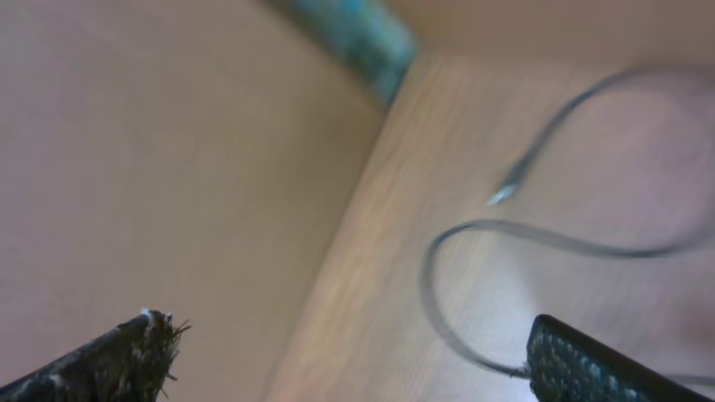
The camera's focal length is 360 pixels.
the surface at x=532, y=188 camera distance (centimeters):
32
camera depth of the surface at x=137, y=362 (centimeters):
8
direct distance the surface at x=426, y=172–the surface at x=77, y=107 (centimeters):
30
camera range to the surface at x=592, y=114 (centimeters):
31
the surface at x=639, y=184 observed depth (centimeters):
28
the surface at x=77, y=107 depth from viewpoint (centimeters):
23
